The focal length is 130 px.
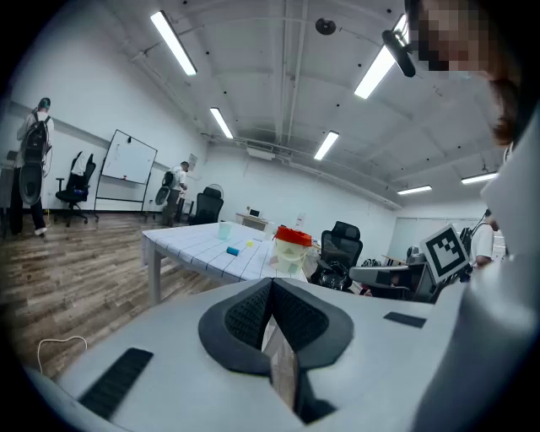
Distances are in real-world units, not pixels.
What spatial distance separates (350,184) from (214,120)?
16.578 ft

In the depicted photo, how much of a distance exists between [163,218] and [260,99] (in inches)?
153.92

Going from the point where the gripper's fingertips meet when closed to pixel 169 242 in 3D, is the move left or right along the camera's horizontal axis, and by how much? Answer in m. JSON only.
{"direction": "left", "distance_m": 0.470}

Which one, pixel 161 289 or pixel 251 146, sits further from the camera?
pixel 251 146

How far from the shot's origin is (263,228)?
4.451 metres

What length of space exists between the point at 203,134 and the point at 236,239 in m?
4.943

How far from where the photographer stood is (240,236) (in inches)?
41.23

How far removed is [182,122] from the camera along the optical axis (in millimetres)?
2923

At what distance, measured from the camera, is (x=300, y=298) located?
7.2 centimetres

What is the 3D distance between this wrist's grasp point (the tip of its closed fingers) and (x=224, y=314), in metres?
0.065

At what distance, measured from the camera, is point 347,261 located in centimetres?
125.8

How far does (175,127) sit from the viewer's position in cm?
274.7

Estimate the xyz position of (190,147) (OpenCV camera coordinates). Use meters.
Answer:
(-2.818, -2.384, 3.676)

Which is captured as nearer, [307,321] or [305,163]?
[307,321]

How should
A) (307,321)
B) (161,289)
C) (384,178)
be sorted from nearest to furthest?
(307,321), (161,289), (384,178)

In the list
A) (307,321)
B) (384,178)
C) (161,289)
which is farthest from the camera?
(384,178)

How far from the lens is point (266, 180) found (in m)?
4.645

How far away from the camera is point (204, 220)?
222.0 centimetres

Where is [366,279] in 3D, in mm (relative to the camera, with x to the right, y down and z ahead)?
(154, 104, 164)

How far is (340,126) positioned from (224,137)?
3789 millimetres

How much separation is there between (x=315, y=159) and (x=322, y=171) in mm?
756

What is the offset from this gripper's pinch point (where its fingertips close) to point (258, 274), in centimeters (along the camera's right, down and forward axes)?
(-6.1, 19.1, 38.7)

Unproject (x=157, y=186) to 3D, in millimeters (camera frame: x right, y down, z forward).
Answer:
(-3257, -823, 2876)

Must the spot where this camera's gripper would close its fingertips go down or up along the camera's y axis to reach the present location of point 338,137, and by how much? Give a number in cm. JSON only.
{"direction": "up", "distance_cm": 239.6}

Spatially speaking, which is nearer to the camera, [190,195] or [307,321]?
[307,321]

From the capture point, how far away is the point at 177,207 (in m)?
3.466

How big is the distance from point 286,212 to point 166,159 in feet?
13.816
